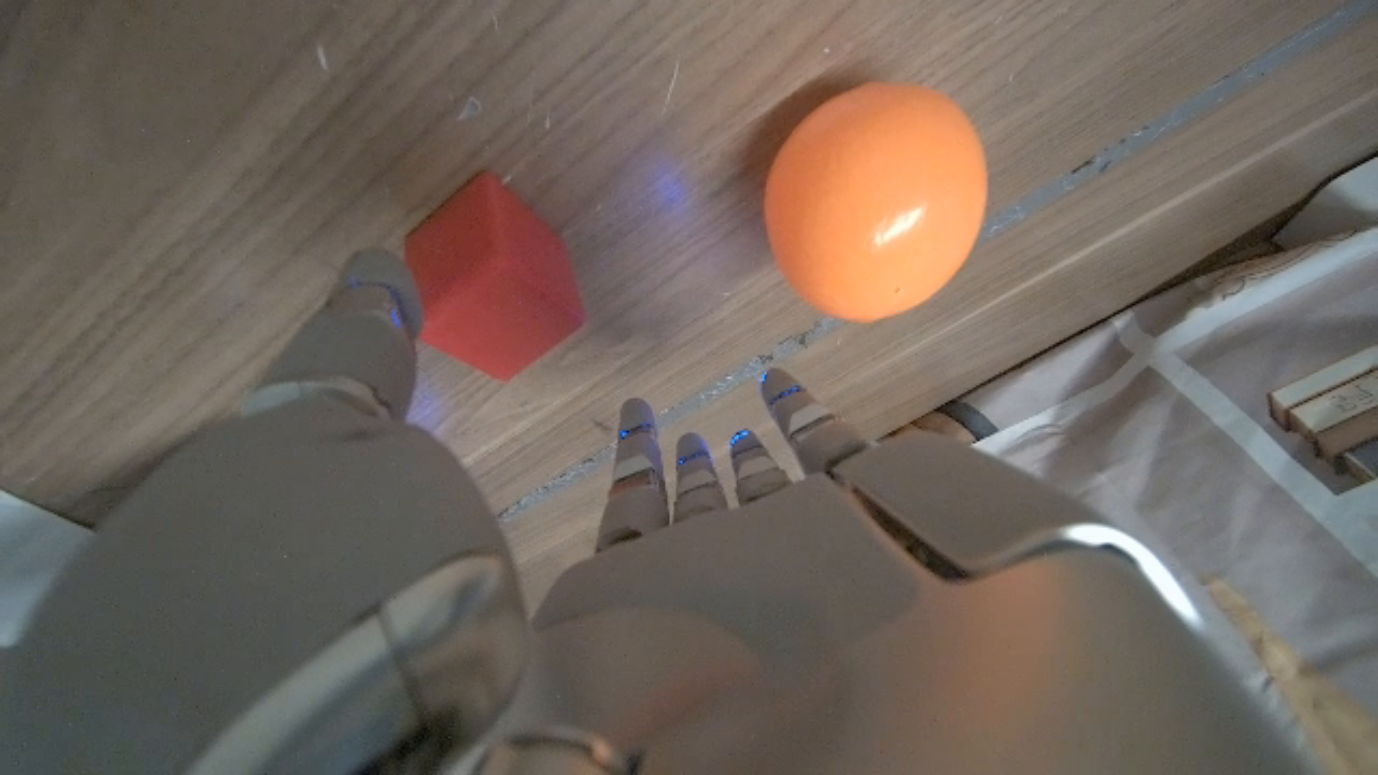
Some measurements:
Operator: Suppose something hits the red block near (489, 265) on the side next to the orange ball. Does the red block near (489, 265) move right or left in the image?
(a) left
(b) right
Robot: (a)
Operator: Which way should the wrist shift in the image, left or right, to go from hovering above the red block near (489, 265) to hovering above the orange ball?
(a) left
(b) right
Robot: (b)
